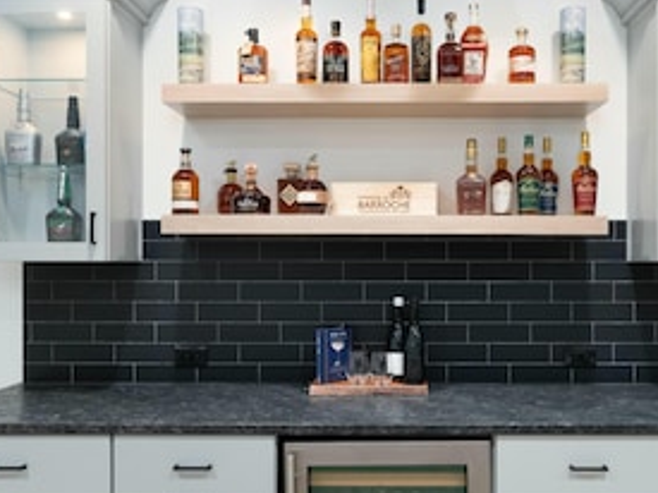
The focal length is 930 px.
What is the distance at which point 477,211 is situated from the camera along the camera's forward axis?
10.3 feet

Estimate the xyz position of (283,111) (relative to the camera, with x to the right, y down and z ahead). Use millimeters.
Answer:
(-149, -451, 3246)

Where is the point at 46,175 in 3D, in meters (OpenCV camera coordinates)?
(-0.91, -0.22, 3.11)

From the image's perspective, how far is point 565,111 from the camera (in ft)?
10.6

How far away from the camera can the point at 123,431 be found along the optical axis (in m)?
2.53

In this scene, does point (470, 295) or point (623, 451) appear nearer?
point (623, 451)

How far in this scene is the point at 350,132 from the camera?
333cm

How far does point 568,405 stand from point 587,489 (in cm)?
32

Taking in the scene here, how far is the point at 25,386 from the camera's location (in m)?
3.30

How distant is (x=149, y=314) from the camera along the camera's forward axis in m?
3.33

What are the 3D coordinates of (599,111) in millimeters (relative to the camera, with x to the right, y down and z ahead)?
(951, -470, 3282)

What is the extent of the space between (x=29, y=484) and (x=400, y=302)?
1275 millimetres

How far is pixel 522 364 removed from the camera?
3.21 meters

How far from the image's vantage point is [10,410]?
2.75 metres

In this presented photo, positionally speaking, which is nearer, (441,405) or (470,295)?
(441,405)

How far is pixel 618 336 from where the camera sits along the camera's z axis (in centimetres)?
320

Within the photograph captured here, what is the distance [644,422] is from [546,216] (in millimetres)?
863

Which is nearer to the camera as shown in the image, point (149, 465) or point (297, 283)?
point (149, 465)

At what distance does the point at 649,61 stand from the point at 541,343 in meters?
1.00

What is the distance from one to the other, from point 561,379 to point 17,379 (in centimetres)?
194

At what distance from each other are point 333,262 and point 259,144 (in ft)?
1.60
